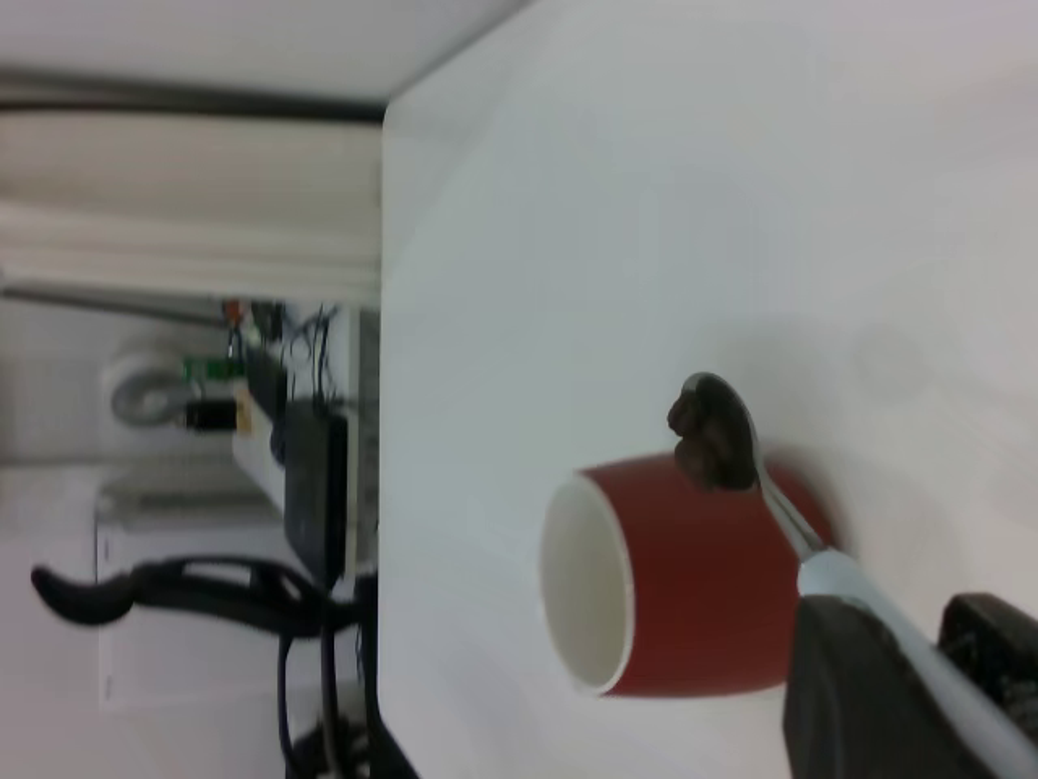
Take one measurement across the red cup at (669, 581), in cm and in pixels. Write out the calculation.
Real span ≈ 8.4 cm
Opposite edges: (669, 455), (669, 695)
Apparent span = 695 − 455 = 240 px
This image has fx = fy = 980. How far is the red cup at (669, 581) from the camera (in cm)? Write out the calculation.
Distance from the camera = focal length × real span ÷ apparent span = 980 × 8.4 ÷ 240 = 34.3 cm
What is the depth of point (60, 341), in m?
2.44
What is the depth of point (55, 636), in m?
2.53
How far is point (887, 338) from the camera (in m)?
0.33
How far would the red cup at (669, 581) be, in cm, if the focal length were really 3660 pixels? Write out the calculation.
Distance from the camera = focal length × real span ÷ apparent span = 3660 × 8.4 ÷ 240 = 128.1 cm
